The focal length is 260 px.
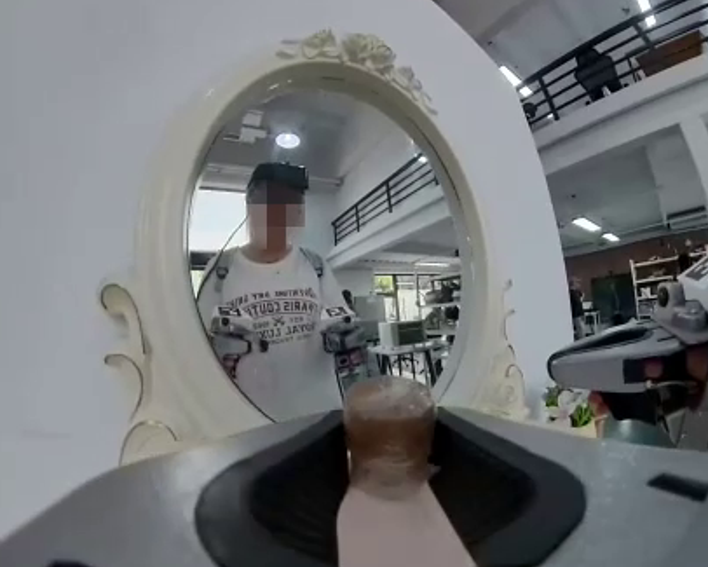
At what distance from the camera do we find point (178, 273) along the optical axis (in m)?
0.24

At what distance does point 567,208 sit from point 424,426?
5142 mm

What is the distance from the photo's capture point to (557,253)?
754 millimetres

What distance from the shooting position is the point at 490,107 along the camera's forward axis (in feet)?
2.11

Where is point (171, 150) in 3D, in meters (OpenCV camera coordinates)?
(-0.200, -0.142, 0.242)

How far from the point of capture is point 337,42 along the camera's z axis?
0.34 m

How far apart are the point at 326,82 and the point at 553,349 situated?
84.7 centimetres

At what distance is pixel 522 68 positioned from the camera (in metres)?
3.66

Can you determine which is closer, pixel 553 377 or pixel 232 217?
pixel 553 377

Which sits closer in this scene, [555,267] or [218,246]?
[218,246]

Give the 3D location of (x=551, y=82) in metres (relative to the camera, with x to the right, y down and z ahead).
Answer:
(2.337, -2.466, 2.206)

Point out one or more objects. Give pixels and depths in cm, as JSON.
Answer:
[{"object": "small container", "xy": [389, 435], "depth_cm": 8.2}]

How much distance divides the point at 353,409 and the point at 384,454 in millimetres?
20

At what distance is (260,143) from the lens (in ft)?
1.07

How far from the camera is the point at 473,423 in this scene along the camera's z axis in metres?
0.08

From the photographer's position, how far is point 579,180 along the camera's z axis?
2.54 m

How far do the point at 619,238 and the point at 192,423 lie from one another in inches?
269.37

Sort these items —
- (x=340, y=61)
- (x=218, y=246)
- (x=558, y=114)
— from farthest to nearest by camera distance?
(x=558, y=114)
(x=340, y=61)
(x=218, y=246)
